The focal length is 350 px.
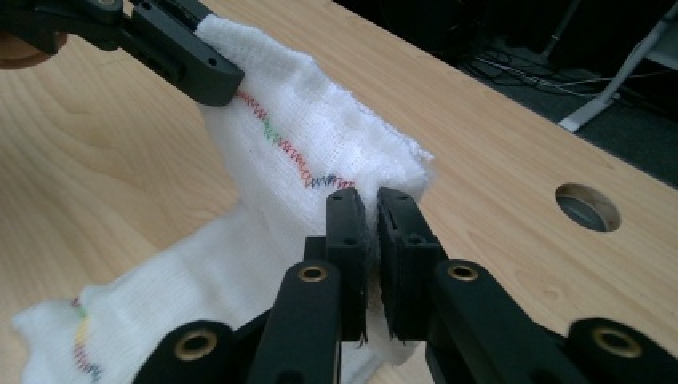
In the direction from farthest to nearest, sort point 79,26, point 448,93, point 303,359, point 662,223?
point 448,93, point 662,223, point 79,26, point 303,359

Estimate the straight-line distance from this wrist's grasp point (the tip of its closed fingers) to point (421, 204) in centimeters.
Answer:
15.7

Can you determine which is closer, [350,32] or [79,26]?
[79,26]

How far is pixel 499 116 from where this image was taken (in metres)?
0.35

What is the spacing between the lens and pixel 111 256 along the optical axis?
20.9cm

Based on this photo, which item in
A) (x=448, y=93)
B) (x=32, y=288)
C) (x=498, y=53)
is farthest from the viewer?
(x=498, y=53)

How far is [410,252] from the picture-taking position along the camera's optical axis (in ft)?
0.23

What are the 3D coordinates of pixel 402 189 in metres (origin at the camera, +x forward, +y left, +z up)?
(0.100, -0.018, 0.001)

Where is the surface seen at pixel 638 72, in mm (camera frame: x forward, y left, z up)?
(1580, -1375, 544)

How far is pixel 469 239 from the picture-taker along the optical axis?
0.798ft

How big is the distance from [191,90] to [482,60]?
6.316 feet

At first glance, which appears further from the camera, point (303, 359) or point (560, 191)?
point (560, 191)

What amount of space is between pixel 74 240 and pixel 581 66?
215.2cm

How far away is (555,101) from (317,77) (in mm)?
1838

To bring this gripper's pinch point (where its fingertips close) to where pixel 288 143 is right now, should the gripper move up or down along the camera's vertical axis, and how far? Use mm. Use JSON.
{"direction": "up", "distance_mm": 23}

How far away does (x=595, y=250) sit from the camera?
24.8 centimetres

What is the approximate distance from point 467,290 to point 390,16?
157.0cm

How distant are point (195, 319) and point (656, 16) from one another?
208.6 cm

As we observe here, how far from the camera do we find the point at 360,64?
38.3cm

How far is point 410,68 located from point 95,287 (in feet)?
1.15

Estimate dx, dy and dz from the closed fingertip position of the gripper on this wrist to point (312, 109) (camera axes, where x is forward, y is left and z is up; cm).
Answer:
(0.3, 1.7, 3.4)

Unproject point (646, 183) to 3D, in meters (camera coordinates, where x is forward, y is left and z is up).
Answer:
(0.301, -0.269, 0.007)

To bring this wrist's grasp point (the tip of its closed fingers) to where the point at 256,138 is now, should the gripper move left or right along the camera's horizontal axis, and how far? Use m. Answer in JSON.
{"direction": "left", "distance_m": 0.038}

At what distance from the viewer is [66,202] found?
23.1 cm

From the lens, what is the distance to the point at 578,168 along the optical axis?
30.4 centimetres

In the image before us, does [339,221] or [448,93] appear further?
[448,93]

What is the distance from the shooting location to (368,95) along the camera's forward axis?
13.63 inches
